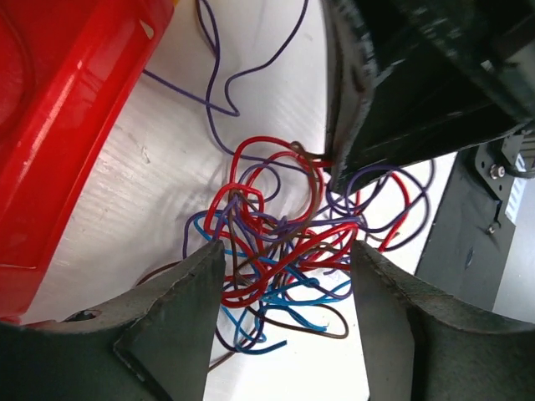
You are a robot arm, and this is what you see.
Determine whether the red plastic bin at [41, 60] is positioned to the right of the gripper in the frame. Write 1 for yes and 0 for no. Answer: 0
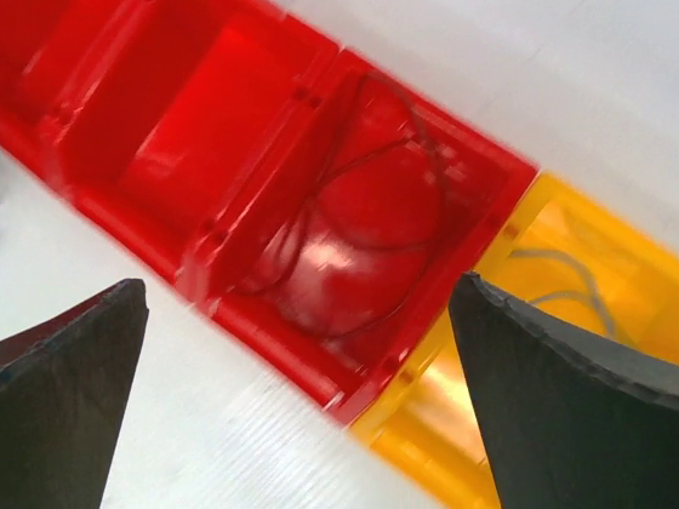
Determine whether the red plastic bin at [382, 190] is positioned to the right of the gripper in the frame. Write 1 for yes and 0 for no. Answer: 1
